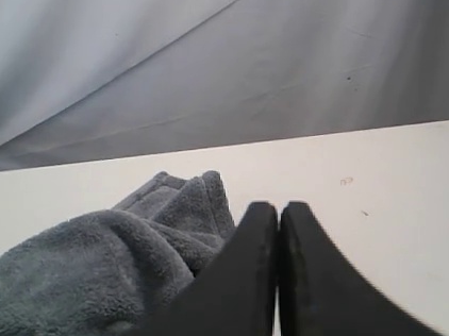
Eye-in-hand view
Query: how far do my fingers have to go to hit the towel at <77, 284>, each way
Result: 12.7 cm left, 14.9 cm down and 18.9 cm forward.
